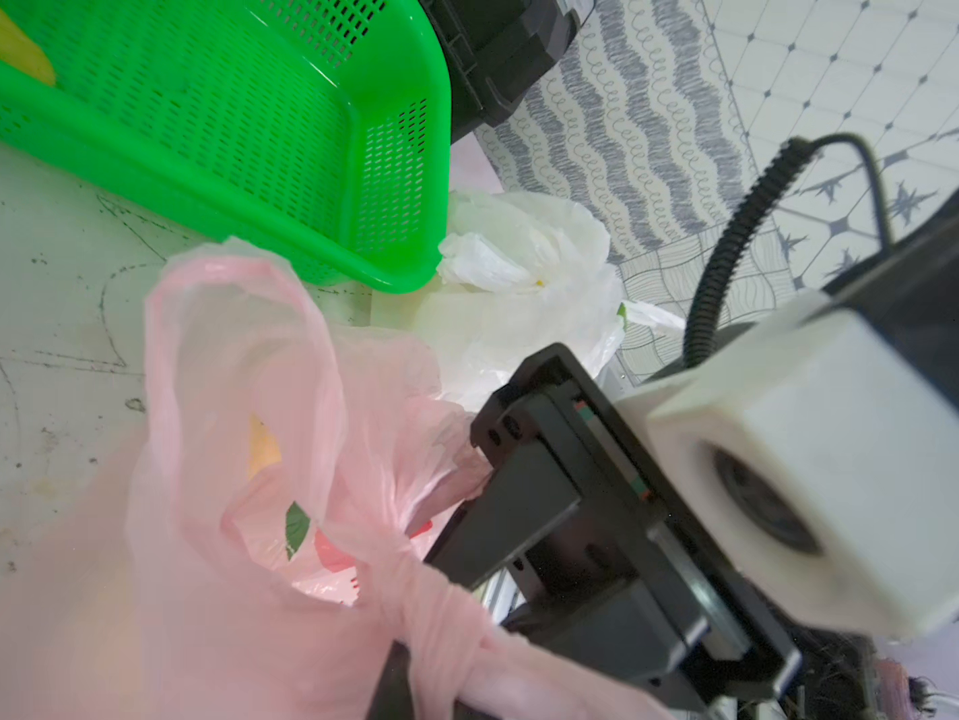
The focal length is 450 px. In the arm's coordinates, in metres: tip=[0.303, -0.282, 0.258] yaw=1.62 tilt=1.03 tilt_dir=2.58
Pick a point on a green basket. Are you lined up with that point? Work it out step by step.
Green basket: at (260, 116)
Going straight down, the gripper lands at: (433, 650)
Offset right in the image ≈ 0.024 m, ignoring height (the point only appears left of the landing spot because of the viewpoint)
Offset up in the image ≈ 0.335 m
Image right, in the arm's axes = (cos(yaw), sin(yaw)) = (cos(1.62), sin(1.62)) = (-0.049, 0.999)
Image up, in the arm's axes = (-sin(yaw), cos(yaw)) = (-0.999, -0.049)
Move = offset right × image right + offset up × image up = 0.024 × (-0.049, 0.999) + 0.335 × (-0.999, -0.049) = (-0.336, 0.008) m
Goal = tip + move = (0.303, -0.282) + (-0.336, 0.008) = (-0.033, -0.274) m
Length of the move = √((-0.336)² + 0.008²) = 0.336 m
Lined up (within 0.02 m)? 0.336 ≥ 0.02, so no
